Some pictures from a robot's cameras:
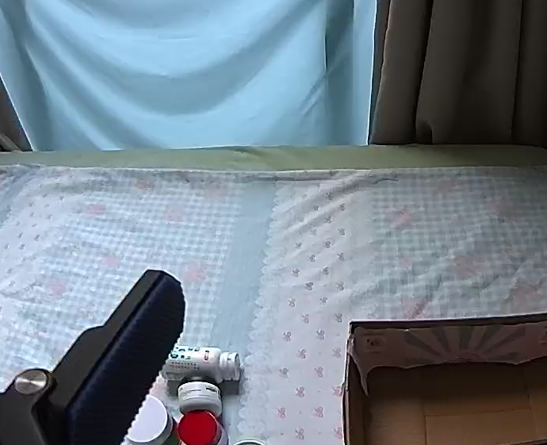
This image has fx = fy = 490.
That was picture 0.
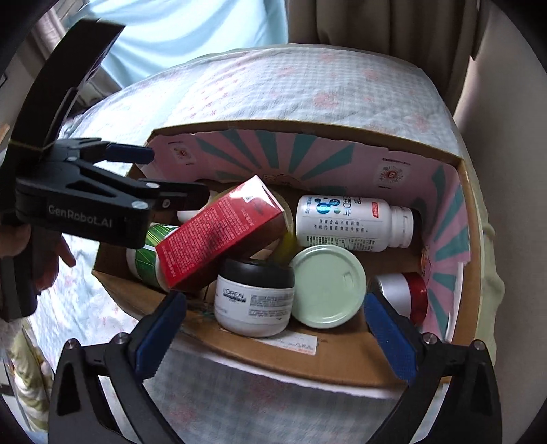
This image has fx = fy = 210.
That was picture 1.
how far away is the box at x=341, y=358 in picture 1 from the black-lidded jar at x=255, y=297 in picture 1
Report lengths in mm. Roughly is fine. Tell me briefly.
About 68 mm, straight-line.
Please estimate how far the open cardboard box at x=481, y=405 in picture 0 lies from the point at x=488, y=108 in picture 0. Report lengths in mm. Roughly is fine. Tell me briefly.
They're about 662 mm apart.
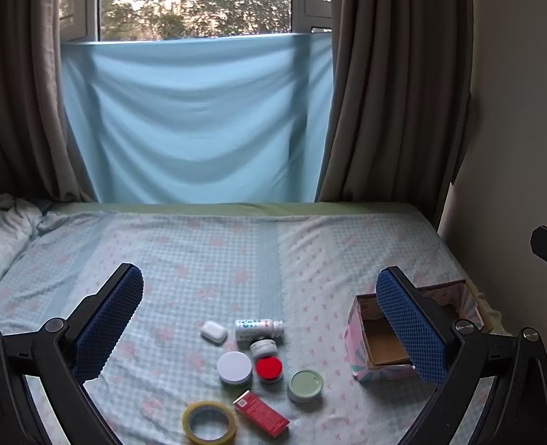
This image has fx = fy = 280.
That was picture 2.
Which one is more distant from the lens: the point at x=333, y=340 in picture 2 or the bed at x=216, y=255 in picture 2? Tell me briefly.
The bed at x=216, y=255 in picture 2 is further.
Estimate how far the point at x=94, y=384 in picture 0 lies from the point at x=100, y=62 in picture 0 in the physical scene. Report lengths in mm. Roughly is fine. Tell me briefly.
1298 mm
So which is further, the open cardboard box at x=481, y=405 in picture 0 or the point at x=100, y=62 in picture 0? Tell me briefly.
The point at x=100, y=62 in picture 0 sits farther back.
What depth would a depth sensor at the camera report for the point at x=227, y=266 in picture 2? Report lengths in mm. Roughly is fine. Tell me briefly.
I'd say 778 mm.
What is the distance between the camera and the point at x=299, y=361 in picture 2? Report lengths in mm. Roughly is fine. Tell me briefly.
Close to 554 mm.
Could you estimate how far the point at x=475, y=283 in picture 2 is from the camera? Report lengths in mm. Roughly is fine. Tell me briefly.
Close to 851 mm.
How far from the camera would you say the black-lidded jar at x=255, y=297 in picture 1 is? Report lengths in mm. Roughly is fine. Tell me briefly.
Somewhere near 122 mm.
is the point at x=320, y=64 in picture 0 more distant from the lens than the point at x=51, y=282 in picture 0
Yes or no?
yes
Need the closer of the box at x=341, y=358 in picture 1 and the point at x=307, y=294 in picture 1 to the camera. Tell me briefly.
It's the box at x=341, y=358 in picture 1.
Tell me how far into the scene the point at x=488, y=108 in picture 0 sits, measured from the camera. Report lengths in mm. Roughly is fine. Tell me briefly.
Close to 948 mm.
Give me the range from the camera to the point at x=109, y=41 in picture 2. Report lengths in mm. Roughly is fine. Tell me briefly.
It's 854 mm away.
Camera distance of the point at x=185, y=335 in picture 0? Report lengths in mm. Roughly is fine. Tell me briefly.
That's 717 mm.
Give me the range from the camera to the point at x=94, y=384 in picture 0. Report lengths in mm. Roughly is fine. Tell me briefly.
It's about 84 mm away.
